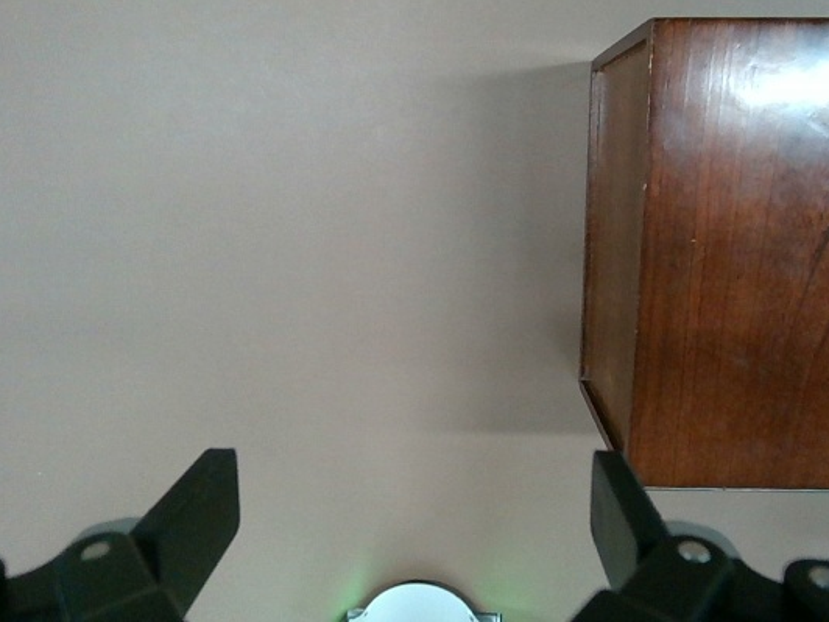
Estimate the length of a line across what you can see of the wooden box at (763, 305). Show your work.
True size ≈ 33.9 cm
Edges: (763, 21), (763, 487)
Apparent size = 487 - 21 = 466 px
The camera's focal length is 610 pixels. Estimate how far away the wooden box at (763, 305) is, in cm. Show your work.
Depth = focal length * true size / apparent size = 610 * 33.9 / 466 = 44.4 cm
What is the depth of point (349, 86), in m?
0.625
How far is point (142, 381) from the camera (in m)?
0.687
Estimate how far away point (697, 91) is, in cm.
41.1
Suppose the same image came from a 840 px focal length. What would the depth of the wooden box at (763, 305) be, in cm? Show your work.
Depth = focal length * true size / apparent size = 840 * 33.9 / 466 = 61.1 cm
